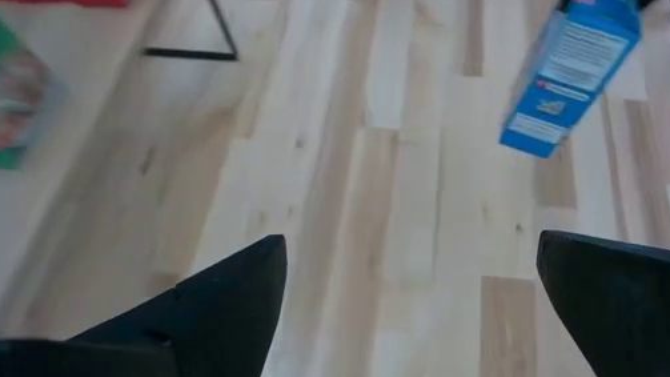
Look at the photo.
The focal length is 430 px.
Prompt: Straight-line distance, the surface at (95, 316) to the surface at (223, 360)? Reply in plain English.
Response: roughly 38.2 centimetres

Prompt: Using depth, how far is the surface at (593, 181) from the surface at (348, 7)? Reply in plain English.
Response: approx 35.6 centimetres

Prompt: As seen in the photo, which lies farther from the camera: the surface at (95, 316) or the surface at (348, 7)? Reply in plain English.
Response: The surface at (348, 7) is the more distant one.

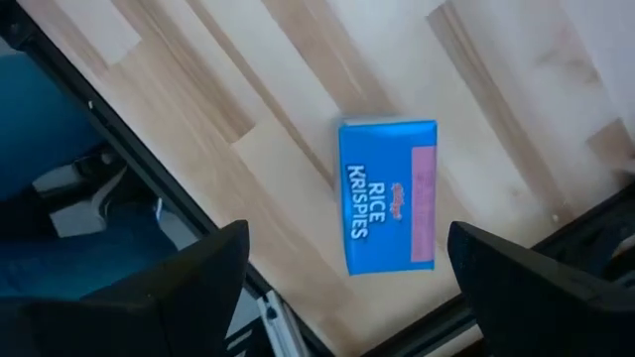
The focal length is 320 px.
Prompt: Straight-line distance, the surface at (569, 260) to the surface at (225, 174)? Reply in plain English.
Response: roughly 28.4 centimetres

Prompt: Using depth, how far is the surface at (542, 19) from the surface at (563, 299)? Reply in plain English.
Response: approx 25.5 centimetres

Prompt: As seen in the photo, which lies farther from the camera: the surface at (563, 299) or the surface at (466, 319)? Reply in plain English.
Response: The surface at (466, 319) is the more distant one.

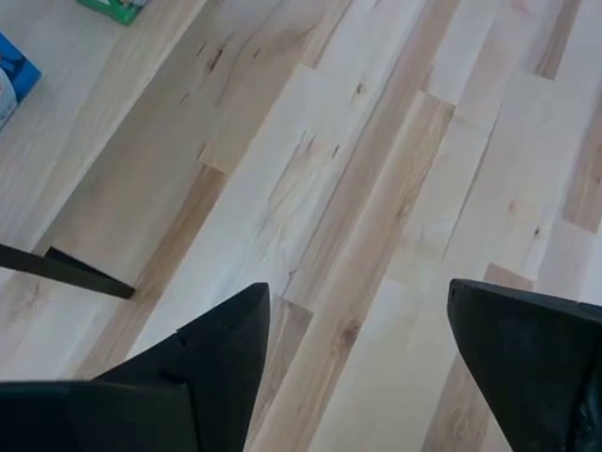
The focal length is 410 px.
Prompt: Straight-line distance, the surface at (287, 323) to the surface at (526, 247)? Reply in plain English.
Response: roughly 24.3 centimetres

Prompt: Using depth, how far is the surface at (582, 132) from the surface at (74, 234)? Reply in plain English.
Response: approx 52.8 centimetres

